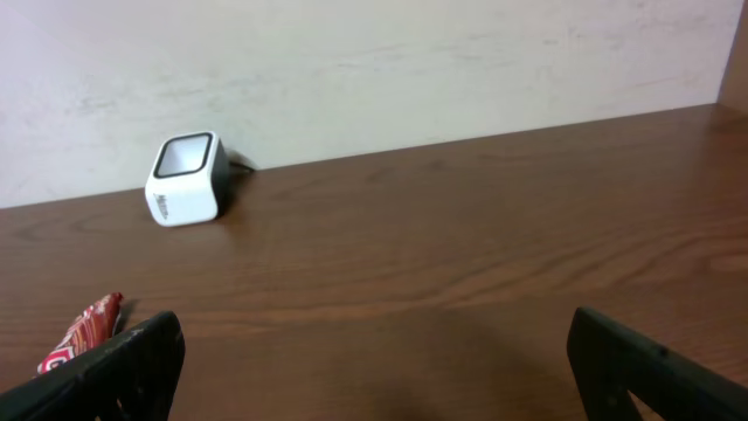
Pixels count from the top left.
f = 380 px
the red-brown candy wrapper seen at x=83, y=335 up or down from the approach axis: down
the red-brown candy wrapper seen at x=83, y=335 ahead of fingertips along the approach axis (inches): 6.7
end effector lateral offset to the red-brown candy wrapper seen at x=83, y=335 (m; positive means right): -0.244
